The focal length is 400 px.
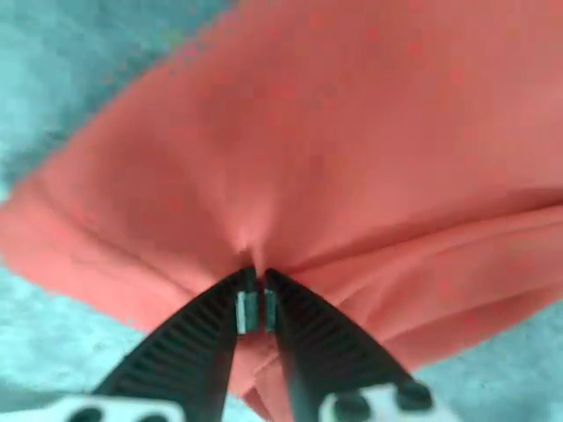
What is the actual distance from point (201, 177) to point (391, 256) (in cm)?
6.4

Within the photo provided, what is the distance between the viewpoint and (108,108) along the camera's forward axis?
9.6cm

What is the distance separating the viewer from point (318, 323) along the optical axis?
0.334 ft

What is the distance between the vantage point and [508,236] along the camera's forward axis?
0.13 m

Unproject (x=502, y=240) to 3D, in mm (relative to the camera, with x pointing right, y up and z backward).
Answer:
(72, -9, -129)

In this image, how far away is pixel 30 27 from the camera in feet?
0.28

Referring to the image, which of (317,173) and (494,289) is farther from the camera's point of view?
(494,289)

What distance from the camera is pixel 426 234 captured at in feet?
0.41

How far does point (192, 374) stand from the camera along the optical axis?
8.6 cm

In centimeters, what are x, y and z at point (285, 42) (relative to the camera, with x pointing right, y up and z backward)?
(0.1, 4.0, -9.3)

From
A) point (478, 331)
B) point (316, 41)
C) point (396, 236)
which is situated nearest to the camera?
point (316, 41)

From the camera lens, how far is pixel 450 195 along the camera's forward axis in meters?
0.12

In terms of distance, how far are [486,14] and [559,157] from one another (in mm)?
55

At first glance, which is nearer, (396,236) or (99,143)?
(99,143)

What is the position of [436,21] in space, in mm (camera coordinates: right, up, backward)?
(38, 46, -96)

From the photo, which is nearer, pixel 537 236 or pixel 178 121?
pixel 178 121

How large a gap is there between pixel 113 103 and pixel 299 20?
0.05 metres

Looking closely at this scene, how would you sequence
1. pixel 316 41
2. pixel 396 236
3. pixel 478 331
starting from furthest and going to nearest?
pixel 478 331 → pixel 396 236 → pixel 316 41

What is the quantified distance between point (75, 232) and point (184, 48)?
5.8cm

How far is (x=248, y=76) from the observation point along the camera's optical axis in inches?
3.79

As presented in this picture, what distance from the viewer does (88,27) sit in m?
0.09

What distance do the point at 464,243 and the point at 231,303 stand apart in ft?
0.25
